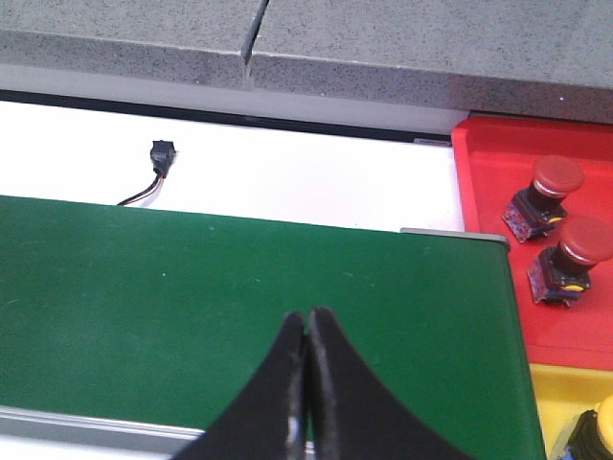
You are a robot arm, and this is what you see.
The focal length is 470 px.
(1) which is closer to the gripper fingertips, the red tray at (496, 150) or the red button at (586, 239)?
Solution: the red button
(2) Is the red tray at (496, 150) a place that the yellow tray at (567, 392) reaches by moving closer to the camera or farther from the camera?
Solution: farther
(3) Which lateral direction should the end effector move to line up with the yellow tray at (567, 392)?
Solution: right
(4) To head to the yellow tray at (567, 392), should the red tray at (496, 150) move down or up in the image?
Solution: down
